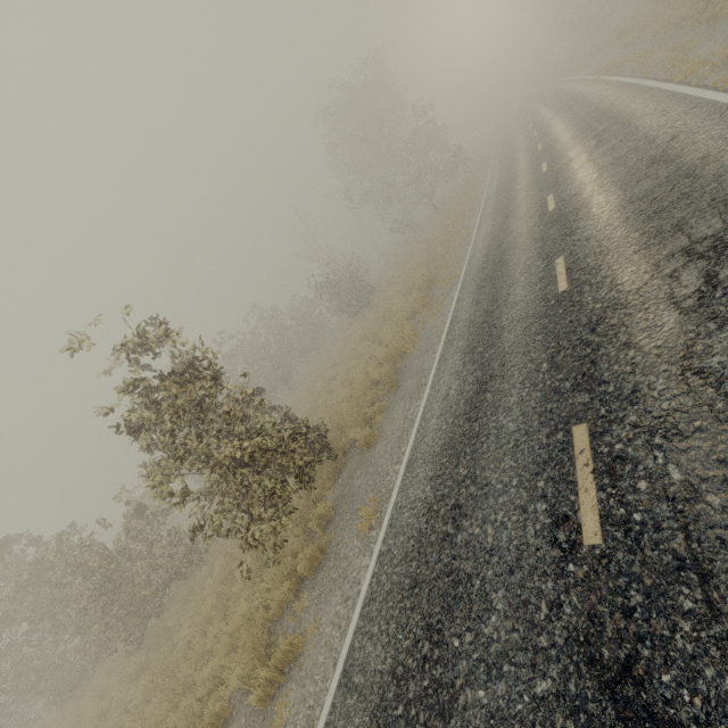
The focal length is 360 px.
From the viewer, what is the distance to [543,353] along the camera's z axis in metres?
6.05

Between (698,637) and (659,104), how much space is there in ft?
42.8

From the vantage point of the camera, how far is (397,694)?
3.94 m

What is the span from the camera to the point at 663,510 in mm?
3133

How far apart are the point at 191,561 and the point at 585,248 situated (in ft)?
51.1

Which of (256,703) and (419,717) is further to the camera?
(256,703)

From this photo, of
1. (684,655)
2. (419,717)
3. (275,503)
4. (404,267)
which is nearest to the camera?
(684,655)

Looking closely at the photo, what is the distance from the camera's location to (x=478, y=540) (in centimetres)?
446

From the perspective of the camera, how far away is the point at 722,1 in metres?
11.5

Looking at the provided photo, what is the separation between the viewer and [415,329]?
14.0 metres

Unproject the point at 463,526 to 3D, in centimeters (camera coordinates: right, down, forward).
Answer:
(132, 215, 483)

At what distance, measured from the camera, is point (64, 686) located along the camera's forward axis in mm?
14688

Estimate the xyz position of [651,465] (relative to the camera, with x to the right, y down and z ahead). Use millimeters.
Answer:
(2736, 970, 3467)

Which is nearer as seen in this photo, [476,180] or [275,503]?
[275,503]

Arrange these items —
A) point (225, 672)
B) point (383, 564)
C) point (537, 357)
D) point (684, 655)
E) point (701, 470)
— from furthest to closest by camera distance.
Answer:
point (225, 672)
point (537, 357)
point (383, 564)
point (701, 470)
point (684, 655)

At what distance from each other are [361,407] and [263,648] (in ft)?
21.1

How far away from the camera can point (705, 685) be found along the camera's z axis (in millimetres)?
2291

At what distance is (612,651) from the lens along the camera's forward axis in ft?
9.02

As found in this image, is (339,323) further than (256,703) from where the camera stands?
Yes

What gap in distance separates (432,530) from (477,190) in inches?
1058

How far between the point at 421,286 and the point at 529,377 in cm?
1208

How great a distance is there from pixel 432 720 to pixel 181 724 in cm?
624

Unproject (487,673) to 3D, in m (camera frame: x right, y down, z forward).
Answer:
(1.13, 2.84, 3.34)
